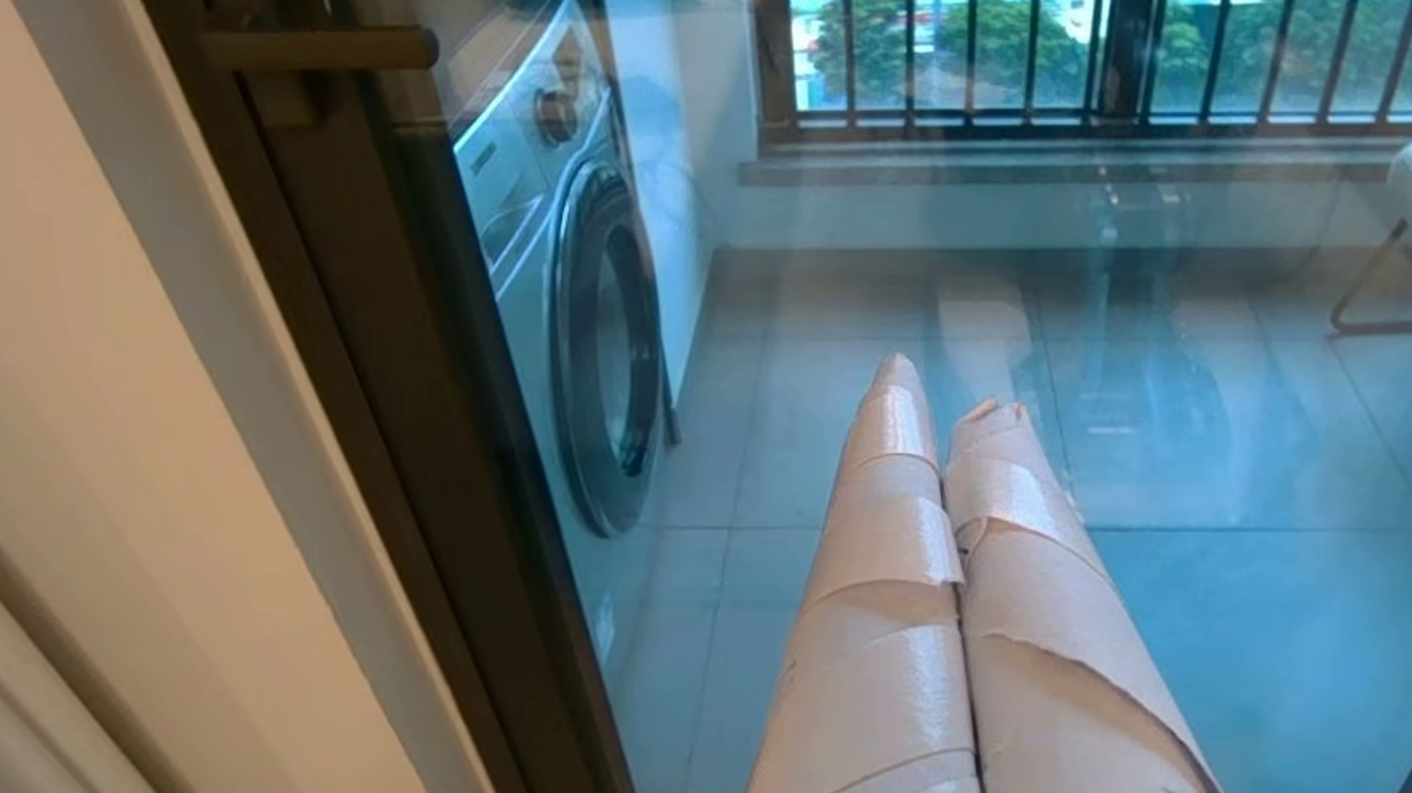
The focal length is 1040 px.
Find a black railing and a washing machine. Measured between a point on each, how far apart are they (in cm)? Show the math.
Black railing: pixel (944, 32), depth ≈ 60.5 cm
Washing machine: pixel (537, 144), depth ≈ 65.6 cm
Gap in the image plane ≈ 25.8 cm
Depth gap = 65.6 - 60.5 = 5.1 cm
Straight-line distance = √(gap in the image plane² + depth gap²) = √(25.8² + 5.1²) = 26.3 cm
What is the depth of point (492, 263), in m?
0.710
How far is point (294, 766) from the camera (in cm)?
86.5
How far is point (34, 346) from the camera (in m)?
0.588
